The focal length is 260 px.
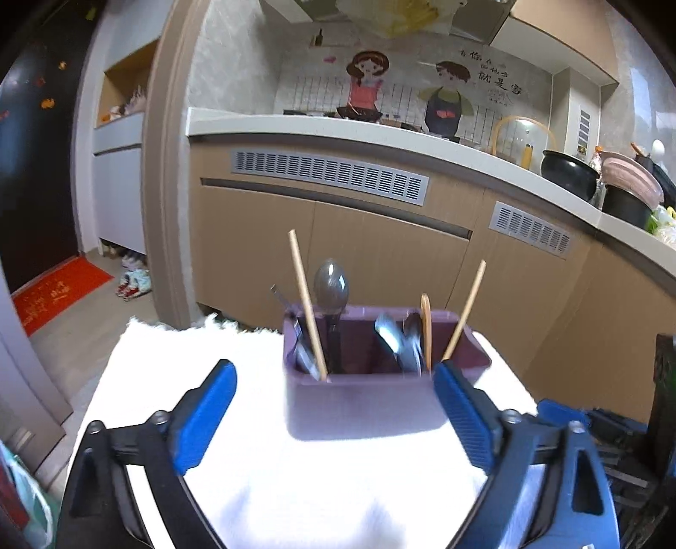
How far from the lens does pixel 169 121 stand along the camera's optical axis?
61.6 centimetres

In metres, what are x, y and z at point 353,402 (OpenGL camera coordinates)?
(0.012, -0.099, -0.188)

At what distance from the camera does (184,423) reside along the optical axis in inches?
2.39

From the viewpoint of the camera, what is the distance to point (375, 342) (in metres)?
0.25

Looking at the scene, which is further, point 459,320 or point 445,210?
point 445,210

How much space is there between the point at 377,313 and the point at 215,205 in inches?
31.05

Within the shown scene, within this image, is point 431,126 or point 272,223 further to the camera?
point 431,126

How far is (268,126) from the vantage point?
648mm

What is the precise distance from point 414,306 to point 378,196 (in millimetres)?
346

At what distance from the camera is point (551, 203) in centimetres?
52.1

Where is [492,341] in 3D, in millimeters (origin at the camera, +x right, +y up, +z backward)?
(514, -216, -746)

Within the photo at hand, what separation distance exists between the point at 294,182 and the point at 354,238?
239 mm

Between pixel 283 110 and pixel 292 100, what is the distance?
74mm

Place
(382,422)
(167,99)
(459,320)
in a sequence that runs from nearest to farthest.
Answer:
(382,422) → (459,320) → (167,99)

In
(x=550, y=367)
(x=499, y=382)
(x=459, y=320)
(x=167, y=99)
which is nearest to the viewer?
(x=459, y=320)

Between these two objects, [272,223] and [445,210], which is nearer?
[445,210]

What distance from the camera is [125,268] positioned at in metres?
1.32

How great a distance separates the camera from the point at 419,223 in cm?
68.1

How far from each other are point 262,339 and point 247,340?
0.067ft

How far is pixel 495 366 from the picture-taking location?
35.2 cm

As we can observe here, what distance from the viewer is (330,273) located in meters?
0.24

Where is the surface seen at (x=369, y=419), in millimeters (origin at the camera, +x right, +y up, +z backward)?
(28, -127, -205)

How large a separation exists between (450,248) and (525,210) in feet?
0.82
